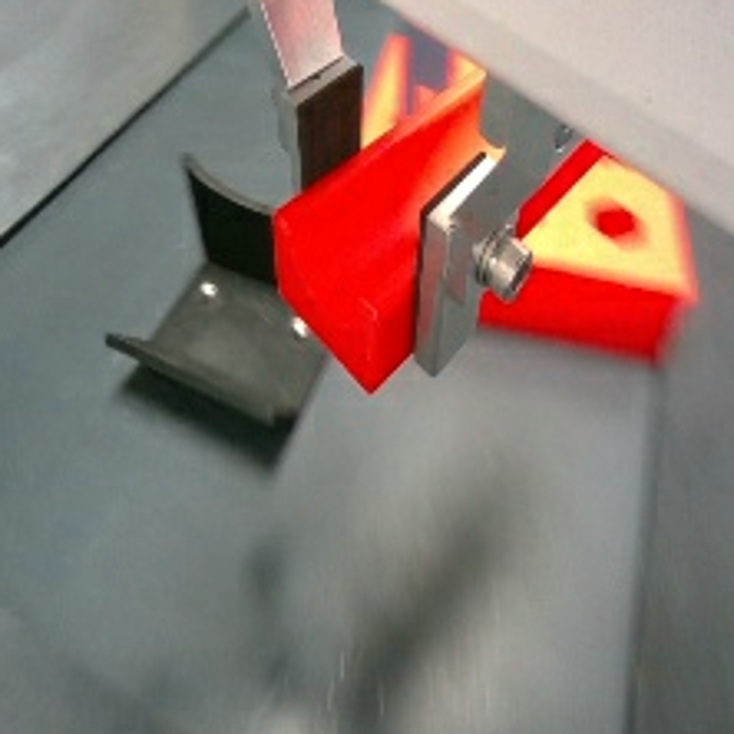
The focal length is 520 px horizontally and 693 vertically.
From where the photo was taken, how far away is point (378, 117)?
42.0 centimetres

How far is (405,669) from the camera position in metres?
0.252

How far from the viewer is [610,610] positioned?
0.266 meters

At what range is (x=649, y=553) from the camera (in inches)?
10.69

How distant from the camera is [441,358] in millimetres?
133

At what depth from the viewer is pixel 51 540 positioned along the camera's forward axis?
28.6cm

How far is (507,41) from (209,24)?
2.041 feet

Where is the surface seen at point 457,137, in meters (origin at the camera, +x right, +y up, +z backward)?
(0.029, 0.054, -0.164)

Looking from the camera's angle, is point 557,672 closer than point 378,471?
Yes

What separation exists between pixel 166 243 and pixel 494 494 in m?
0.296

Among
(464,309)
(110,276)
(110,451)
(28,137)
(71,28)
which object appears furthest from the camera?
(71,28)

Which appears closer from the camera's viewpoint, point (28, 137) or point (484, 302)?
point (484, 302)

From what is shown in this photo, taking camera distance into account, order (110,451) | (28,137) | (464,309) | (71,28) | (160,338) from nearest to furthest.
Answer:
(464,309)
(110,451)
(160,338)
(28,137)
(71,28)

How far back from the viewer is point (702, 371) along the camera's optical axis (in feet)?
1.024

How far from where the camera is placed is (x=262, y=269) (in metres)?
0.375

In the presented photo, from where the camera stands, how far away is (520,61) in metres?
0.070

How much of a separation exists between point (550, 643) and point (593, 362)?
15.4 centimetres

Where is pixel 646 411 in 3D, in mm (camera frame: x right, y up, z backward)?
(178, -21, -330)

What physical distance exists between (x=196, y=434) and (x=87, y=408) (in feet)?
0.256

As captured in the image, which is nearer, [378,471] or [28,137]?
[378,471]

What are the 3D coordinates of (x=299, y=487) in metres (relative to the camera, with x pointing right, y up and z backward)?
(-0.040, -0.054, -0.304)

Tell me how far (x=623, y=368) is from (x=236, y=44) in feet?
1.640

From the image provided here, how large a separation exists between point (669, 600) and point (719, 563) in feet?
0.083
